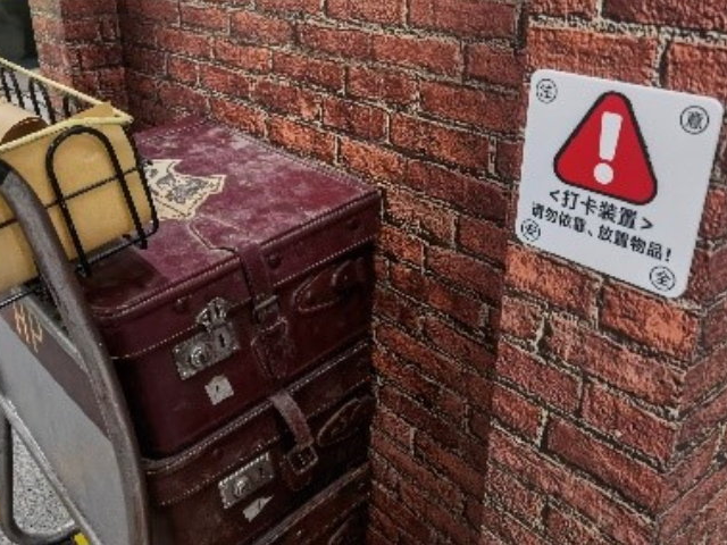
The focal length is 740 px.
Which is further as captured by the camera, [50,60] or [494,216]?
[50,60]

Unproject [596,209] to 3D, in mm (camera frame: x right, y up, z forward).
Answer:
(332, 90, 1075)

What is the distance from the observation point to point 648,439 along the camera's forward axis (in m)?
1.11

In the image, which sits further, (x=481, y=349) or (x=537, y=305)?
(x=481, y=349)

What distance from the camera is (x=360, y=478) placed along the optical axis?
206 centimetres

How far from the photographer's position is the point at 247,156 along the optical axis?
196cm

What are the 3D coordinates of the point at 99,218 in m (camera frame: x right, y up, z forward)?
(-0.49, 0.10, 1.35)

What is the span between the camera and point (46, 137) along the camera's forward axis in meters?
1.23

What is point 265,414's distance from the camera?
1.66m

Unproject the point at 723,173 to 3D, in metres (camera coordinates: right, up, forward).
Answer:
(0.44, 0.12, 0.94)

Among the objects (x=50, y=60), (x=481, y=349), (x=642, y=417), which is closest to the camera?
(x=642, y=417)

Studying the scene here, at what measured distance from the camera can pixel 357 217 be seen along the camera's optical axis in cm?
173

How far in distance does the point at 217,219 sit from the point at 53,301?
0.40m

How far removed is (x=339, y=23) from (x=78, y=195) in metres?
0.75

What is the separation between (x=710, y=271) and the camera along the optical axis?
0.99 metres

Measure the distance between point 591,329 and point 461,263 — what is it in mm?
549

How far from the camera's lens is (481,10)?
141 centimetres

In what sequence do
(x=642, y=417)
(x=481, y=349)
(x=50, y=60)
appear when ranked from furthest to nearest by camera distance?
(x=50, y=60) > (x=481, y=349) > (x=642, y=417)

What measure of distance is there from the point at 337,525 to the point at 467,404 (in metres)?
0.57

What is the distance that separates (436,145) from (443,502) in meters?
0.95

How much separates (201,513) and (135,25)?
1.67 meters

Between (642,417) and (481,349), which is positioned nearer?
(642,417)

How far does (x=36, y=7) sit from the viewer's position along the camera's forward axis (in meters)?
2.61
